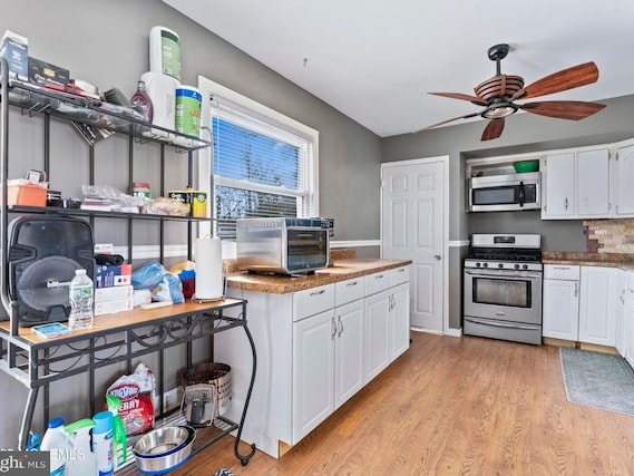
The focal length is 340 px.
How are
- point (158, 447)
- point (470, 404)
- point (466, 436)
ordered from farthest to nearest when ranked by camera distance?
point (470, 404) > point (466, 436) > point (158, 447)

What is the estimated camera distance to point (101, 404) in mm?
1720

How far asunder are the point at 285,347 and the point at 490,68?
8.57 ft

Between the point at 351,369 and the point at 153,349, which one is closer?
the point at 153,349

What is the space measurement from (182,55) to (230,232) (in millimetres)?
1150

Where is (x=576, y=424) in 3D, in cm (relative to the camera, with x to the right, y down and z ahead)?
(165, 118, 206)

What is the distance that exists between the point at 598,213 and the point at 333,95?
298 centimetres

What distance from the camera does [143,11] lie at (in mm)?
1874

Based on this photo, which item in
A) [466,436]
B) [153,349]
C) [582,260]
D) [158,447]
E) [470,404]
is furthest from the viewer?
[582,260]

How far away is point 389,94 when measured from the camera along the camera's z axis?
3128 millimetres

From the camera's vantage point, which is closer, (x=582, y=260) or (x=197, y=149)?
(x=197, y=149)

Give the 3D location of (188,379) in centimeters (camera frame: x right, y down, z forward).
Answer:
(-74, 82, 197)

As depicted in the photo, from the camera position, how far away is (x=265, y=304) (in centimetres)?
189

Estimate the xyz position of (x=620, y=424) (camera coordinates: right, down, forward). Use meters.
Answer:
(1.92, 1.18, 2.05)

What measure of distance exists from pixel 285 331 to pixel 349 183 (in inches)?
92.1

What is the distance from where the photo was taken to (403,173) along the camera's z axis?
171 inches

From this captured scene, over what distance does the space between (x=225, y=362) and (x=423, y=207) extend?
307 cm

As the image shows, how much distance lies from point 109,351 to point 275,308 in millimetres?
850

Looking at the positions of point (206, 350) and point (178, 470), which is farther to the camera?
point (206, 350)

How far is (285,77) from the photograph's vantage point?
2.84m

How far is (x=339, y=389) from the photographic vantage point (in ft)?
7.13

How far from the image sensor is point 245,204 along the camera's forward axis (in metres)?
2.57

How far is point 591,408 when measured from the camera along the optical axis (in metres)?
2.24
